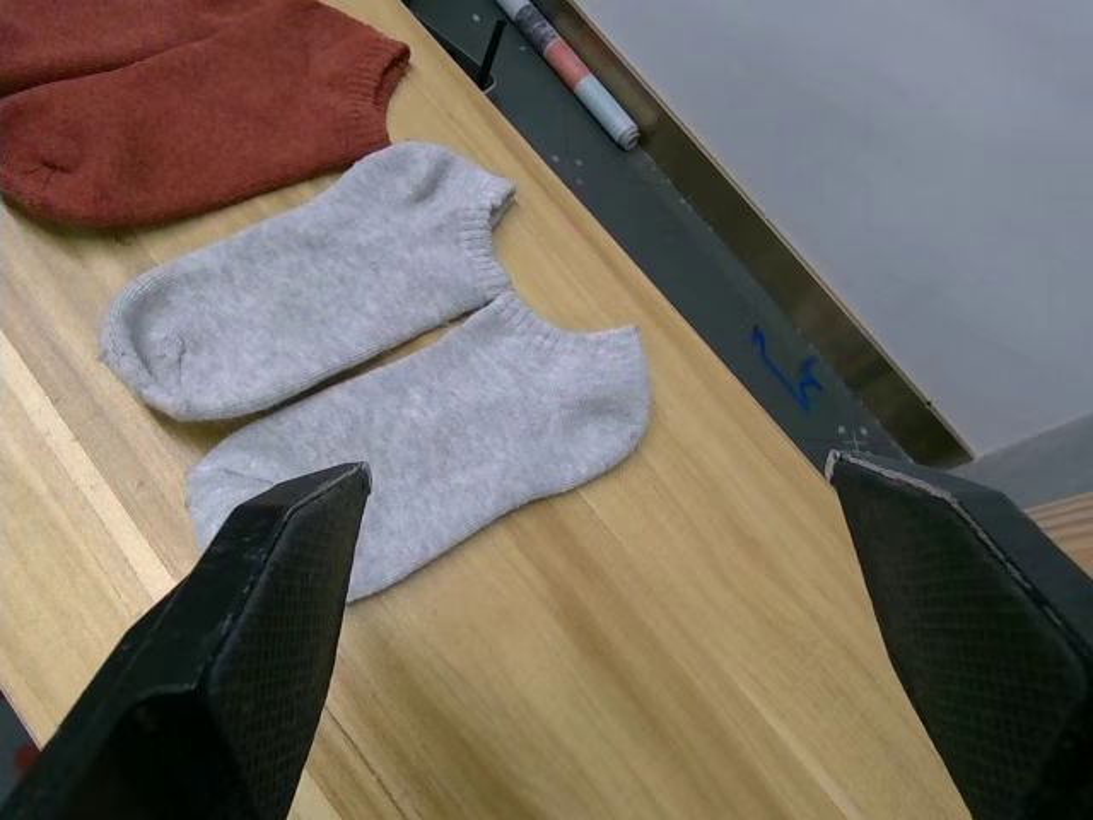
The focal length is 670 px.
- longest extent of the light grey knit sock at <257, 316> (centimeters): 19.2
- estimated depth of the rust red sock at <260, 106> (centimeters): 32.0
